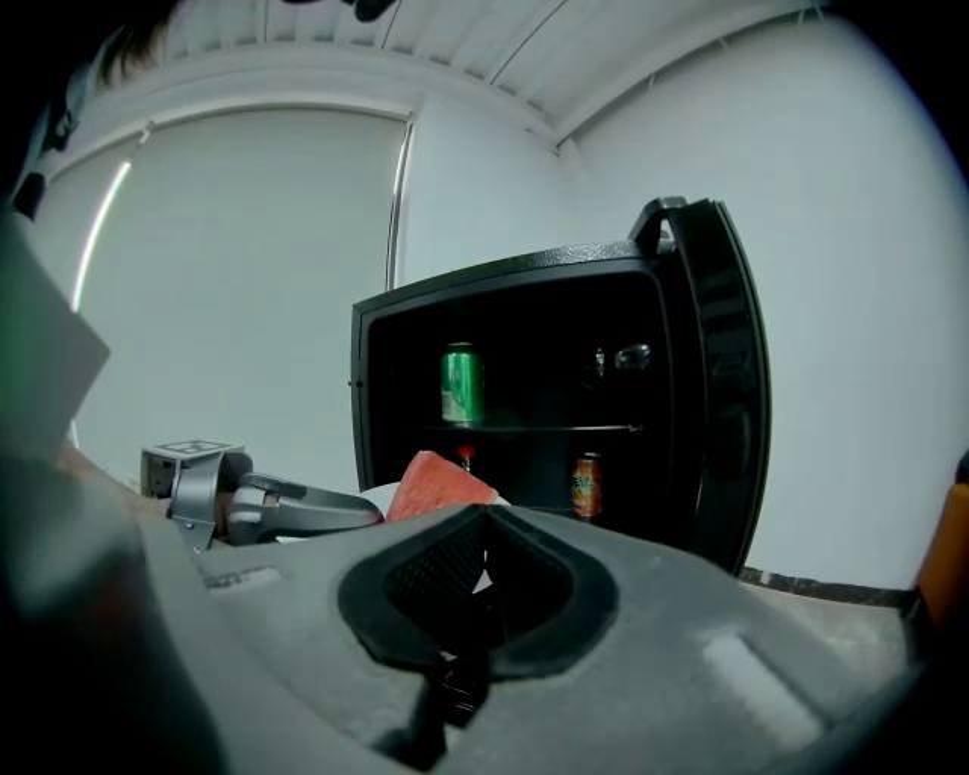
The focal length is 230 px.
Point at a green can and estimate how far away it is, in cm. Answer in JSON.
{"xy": [462, 373], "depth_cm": 30.4}
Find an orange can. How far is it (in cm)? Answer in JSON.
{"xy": [586, 473], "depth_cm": 37.7}
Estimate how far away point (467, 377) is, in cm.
30.4
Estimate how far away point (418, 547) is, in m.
0.063
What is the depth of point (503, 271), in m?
0.202
